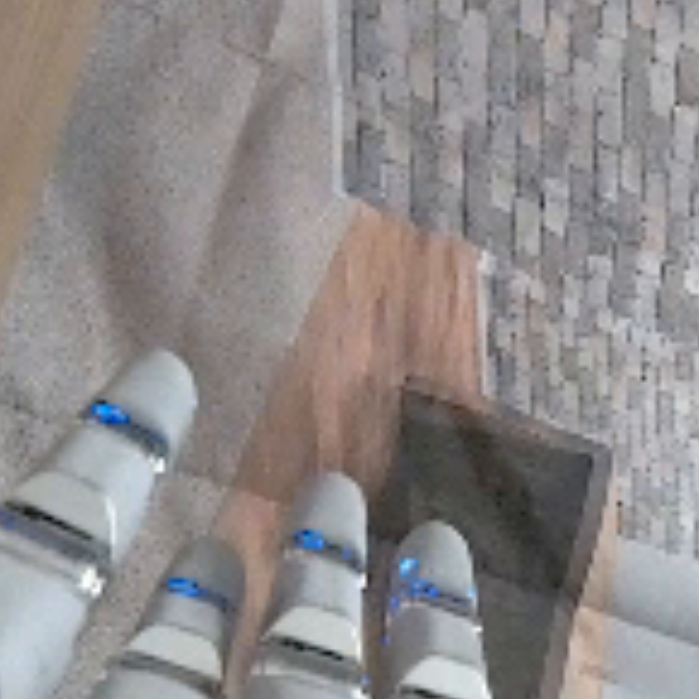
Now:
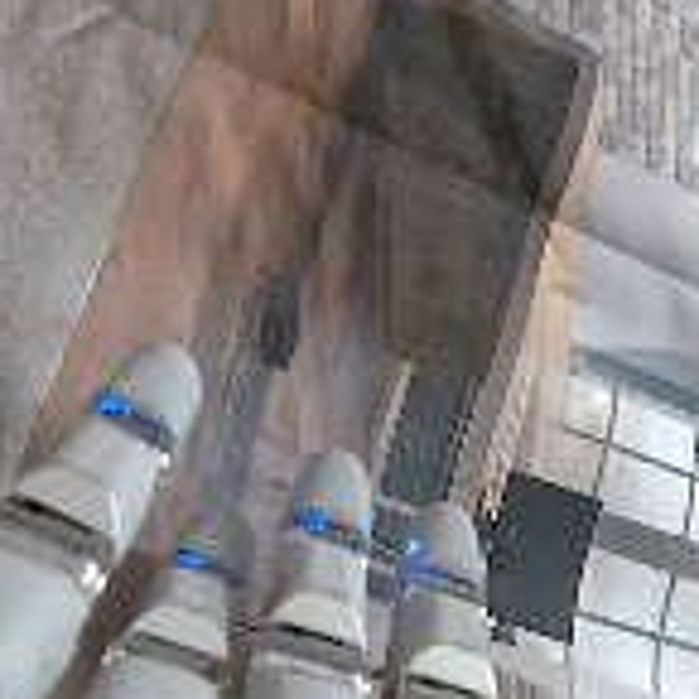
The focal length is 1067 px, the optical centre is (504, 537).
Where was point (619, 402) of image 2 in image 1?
out of view
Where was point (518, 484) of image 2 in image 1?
out of view
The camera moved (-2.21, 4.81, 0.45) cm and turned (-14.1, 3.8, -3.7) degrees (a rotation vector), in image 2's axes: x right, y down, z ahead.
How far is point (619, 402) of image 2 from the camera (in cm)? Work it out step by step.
Match in image 1: out of view, so can't triangulate
Depth ≈ 58.4 cm
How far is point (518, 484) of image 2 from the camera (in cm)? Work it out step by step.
Match in image 1: out of view, so can't triangulate
Depth ≈ 56.3 cm
